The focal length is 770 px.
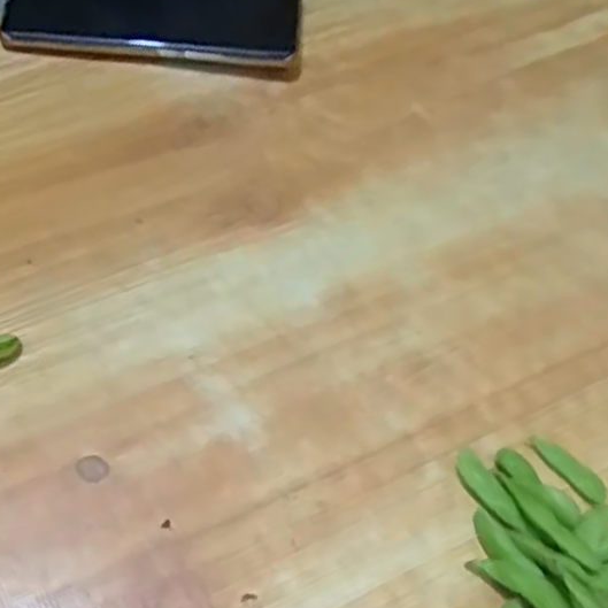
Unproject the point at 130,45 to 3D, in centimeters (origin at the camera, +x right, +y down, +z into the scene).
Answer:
(-9.7, -13.8, 44.2)

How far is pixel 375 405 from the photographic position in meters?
0.350

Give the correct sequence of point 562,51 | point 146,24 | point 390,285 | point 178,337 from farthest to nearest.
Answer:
point 562,51
point 146,24
point 390,285
point 178,337

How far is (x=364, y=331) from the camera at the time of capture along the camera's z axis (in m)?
0.375

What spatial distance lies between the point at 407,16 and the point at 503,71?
0.223 ft

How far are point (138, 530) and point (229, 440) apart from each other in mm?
56

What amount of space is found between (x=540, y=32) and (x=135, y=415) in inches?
13.74

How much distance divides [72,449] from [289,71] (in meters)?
0.252

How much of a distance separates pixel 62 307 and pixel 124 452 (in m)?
0.083

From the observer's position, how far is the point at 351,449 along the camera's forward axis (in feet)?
1.095

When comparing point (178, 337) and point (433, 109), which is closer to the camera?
point (178, 337)

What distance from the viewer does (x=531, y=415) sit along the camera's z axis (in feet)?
1.178

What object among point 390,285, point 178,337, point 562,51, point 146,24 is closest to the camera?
point 178,337

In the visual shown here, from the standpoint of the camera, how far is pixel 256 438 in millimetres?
331

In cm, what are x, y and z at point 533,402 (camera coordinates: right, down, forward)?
(10.4, 4.7, 36.3)

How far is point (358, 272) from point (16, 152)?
187mm

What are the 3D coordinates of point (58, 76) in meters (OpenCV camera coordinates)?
(-0.136, -0.122, 0.436)

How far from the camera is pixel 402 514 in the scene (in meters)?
0.321

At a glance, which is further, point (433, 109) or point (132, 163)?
point (433, 109)

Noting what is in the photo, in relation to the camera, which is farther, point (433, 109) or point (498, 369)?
point (433, 109)

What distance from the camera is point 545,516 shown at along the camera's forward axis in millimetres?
320

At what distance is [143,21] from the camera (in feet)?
1.452

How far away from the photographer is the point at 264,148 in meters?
0.430
